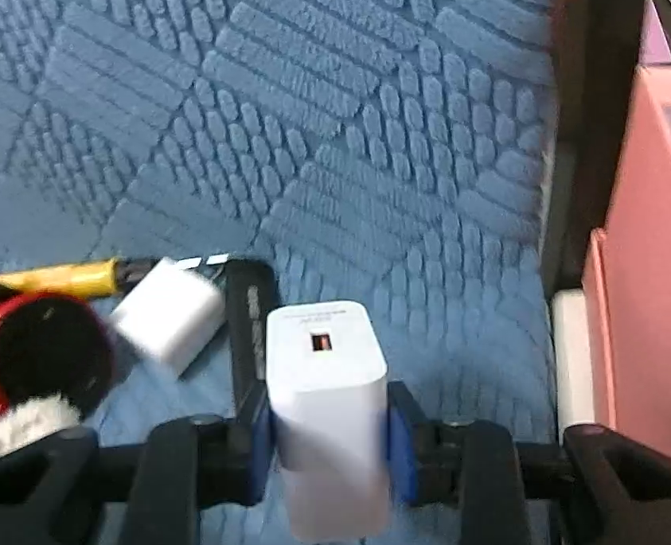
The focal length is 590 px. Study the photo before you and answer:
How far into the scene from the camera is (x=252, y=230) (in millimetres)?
284

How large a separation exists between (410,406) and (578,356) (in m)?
0.168

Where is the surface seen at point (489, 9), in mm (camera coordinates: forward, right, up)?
(183, 53, 90)

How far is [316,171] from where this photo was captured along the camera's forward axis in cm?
25.6

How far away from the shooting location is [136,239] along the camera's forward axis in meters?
0.299

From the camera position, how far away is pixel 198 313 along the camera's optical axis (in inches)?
10.54

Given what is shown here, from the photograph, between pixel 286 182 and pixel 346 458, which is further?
pixel 286 182

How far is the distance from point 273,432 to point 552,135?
0.553 feet

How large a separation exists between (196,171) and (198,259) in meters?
0.049

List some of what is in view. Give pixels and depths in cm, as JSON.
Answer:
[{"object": "pink box", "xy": [666, 270], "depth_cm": 15.6}, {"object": "tall charger", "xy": [326, 397], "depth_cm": 11.8}, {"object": "blue seat", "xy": [236, 78], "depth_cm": 22.9}]

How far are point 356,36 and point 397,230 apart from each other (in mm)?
93

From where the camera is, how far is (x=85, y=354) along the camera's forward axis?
256 mm

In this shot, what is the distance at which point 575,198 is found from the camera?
240 millimetres

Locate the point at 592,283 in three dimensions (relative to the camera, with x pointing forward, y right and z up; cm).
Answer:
(25.1, 11.7, -0.6)

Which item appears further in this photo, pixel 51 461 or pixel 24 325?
pixel 24 325

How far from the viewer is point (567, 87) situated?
204 mm

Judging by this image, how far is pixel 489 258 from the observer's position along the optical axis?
26.8 cm
